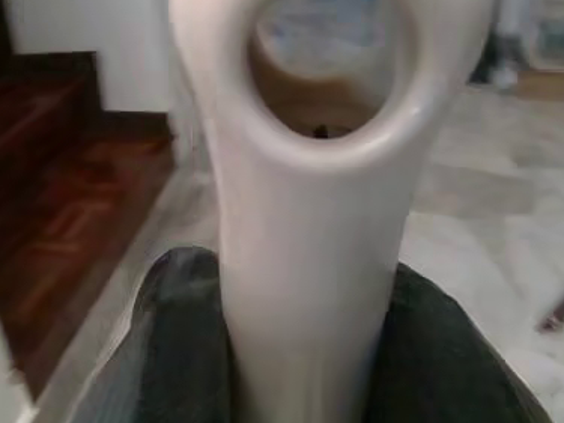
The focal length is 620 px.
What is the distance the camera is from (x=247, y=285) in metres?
0.07

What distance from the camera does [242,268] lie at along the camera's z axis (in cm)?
6.8

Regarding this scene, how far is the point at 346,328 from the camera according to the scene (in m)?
0.07

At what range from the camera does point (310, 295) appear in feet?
0.22

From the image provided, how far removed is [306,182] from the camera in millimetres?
60

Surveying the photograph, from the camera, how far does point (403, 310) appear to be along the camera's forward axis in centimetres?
8.1

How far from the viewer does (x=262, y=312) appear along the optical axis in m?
0.07

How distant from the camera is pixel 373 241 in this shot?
67mm

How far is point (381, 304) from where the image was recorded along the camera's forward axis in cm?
7.6
